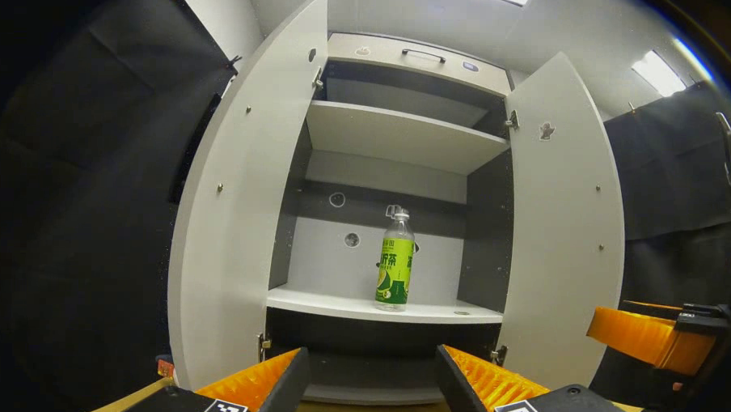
Q: the camera and the cabinet at (401, 140) less than 0.3m apart?
A: Nope.
Q: Between pixel (167, 155) and the cabinet at (401, 140), what's the distance in metres?
A: 0.816
Q: Tell me the depth offset from pixel (179, 222) to pixel (387, 372). [metres]
A: 0.295
Q: is pixel (350, 292) nearer to camera compared to pixel (574, 170)
A: Nope.
Q: Judging by depth only, is pixel (212, 282) nearer to the viewer than pixel (532, 264)?
A: Yep.
Q: distance pixel (574, 170) and pixel (387, 372)
[metres]
A: 0.578
Q: Judging from the image, how far is pixel (179, 222) from pixel (350, 292) in metres?
A: 0.554
Q: Could you estimate how far pixel (167, 155) is from the camera in metres?
A: 0.727
